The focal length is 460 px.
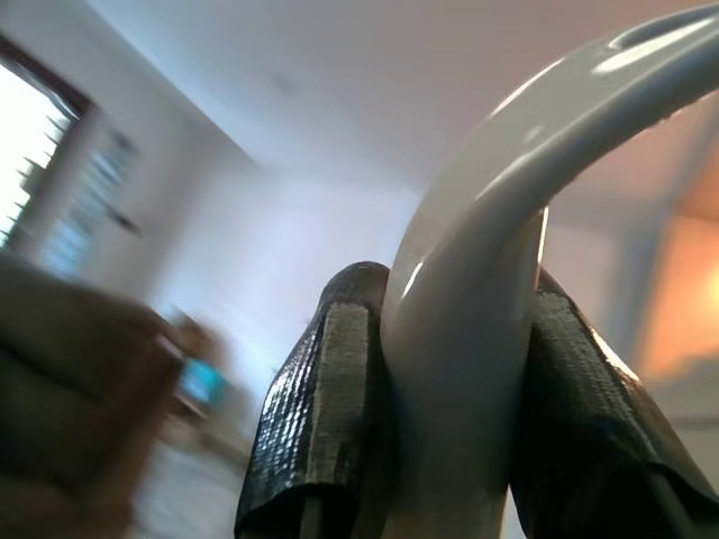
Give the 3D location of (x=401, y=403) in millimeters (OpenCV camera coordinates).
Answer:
(6, 20, 64)

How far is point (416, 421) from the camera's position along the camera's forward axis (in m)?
0.065

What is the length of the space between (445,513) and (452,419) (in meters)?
0.018

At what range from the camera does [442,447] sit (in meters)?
0.065

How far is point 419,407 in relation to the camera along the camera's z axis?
0.064 metres

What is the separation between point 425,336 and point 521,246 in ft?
0.054

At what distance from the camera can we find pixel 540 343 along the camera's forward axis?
6.3cm

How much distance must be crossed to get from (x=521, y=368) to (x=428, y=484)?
0.91 inches

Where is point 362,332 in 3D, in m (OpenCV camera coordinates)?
(0.000, 0.010, 0.066)

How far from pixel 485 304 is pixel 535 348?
13 mm

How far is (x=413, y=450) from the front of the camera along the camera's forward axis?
0.067 m

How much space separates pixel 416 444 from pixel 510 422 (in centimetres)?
1.4

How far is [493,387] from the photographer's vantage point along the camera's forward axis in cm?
6.1

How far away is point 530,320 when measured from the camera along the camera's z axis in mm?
62

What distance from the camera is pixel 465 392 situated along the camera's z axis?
61 millimetres

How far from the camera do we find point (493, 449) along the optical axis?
0.216 feet

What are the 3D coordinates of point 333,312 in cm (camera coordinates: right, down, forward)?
(-0.4, 0.8, 6.9)
